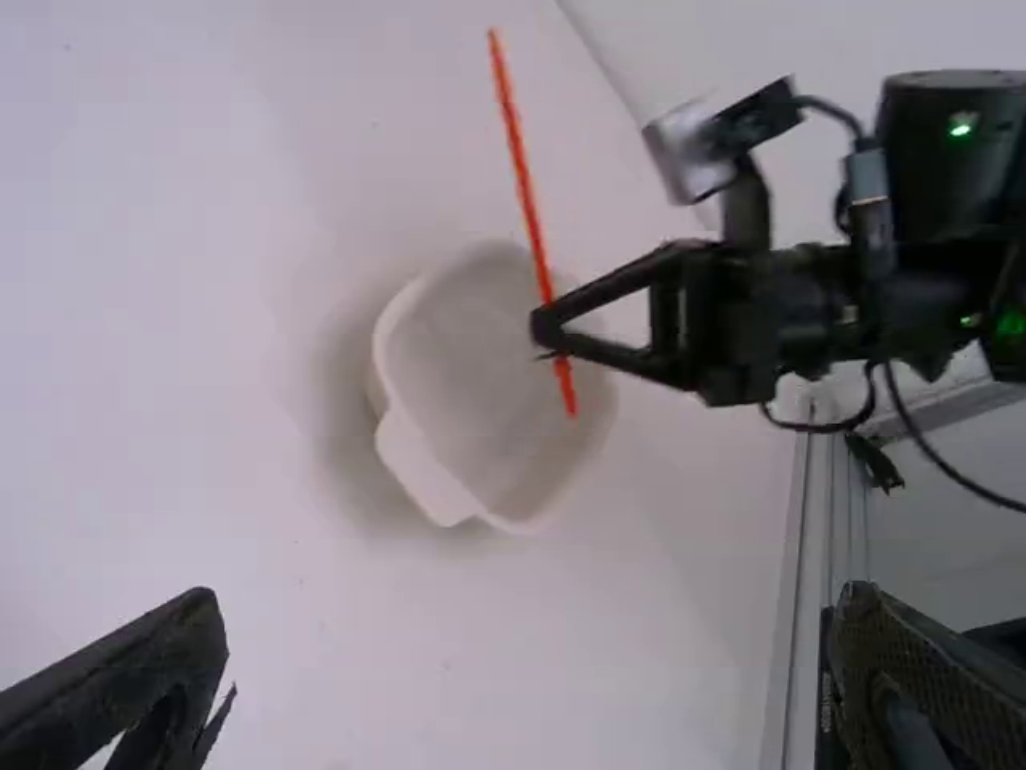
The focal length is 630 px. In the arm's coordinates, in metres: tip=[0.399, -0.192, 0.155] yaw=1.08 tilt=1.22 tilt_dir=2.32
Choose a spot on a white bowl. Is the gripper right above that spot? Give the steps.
White bowl: at (435, 482)
Where the gripper would land: (153, 743)
Error right in the image: about 0.073 m
Error up in the image: about 0.107 m
Image right, in the arm's axes = (cos(yaw), sin(yaw)) = (cos(1.08), sin(1.08)) = (0.471, 0.882)
Image up, in the arm's axes = (-sin(yaw), cos(yaw)) = (-0.882, 0.471)
Move = error right * image right + error up * image up = 0.073 * (0.471, 0.882) + 0.107 * (-0.882, 0.471) = (-0.060, 0.115) m
Goal = tip + move = (0.399, -0.192) + (-0.060, 0.115) = (0.339, -0.077) m
Distance to move = sqrt((-0.060)^2 + 0.115^2) = 0.130 m
Lined up (within 0.02 m)? 0.130 >= 0.02, so no
